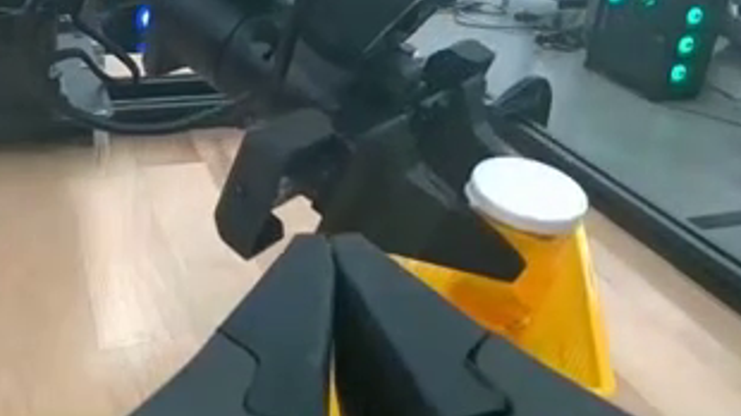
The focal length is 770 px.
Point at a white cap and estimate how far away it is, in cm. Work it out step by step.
Location: (529, 197)
Endpoints: (469, 177), (585, 215)
Span in pixels = √((585 − 469)² + (215 − 177)²) = 122 px
True span ≈ 4.8 cm
Depth = focal length × true span / span in pixels = 770 × 4.8 / 122 = 30.3 cm
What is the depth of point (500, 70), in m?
3.668
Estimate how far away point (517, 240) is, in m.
0.310
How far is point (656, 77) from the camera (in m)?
3.437
